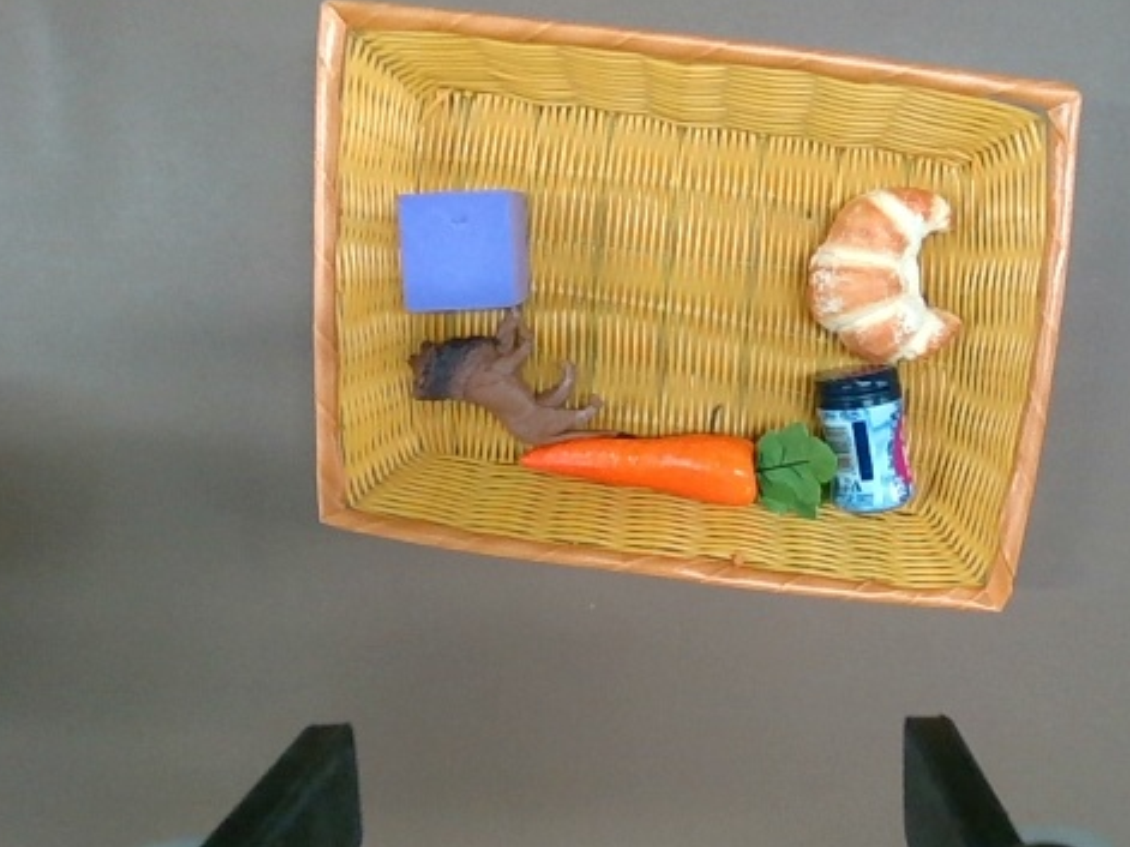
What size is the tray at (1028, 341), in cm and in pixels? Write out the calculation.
True size ~ 39.8 cm
Edges: (316, 268), (1055, 351)
Size in pixels = sqrt((1055 - 316)**2 + (351 - 268)**2) = 744 px
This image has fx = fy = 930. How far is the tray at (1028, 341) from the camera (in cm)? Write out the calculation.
Depth = focal length * true size / size in pixels = 930 * 39.8 / 744 = 49.8 cm
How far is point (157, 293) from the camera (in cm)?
56.6
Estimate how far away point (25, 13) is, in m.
0.540
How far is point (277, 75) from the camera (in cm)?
54.1
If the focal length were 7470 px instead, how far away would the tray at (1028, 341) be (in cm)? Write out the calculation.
Depth = focal length * true size / size in pixels = 7470 * 39.8 / 744 = 399.6 cm
